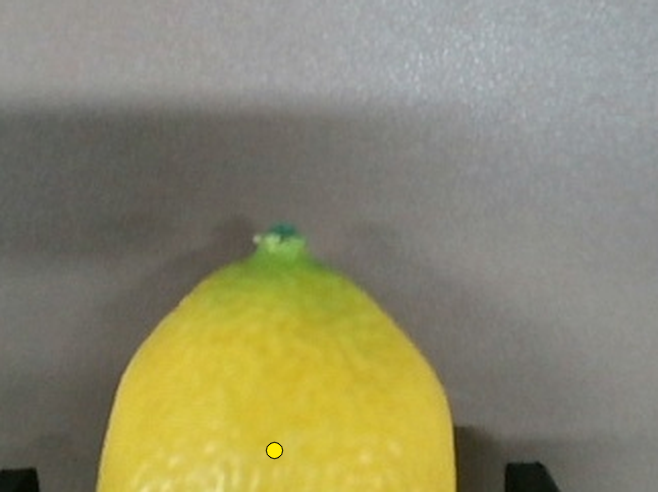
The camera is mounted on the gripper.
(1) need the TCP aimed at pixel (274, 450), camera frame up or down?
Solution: up
